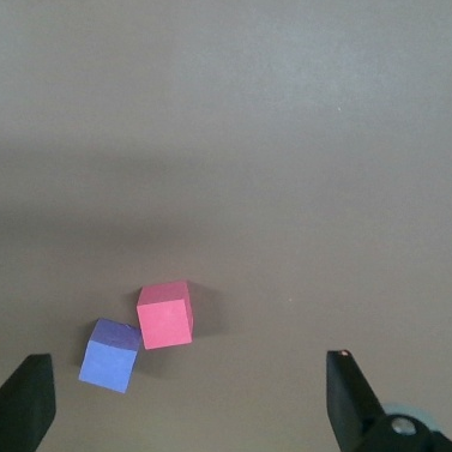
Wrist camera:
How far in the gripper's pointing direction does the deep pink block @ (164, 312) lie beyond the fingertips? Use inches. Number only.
15.2
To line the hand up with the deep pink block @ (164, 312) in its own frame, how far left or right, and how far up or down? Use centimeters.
5.5 left and 13.5 down
